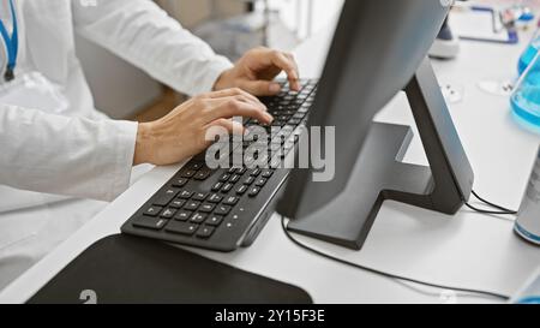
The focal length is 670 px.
I'm trying to figure out if the monitor stand or the black mat on desk is closer to the camera. Which? Reply in plain English.
Answer: It looks like the black mat on desk is nearer.
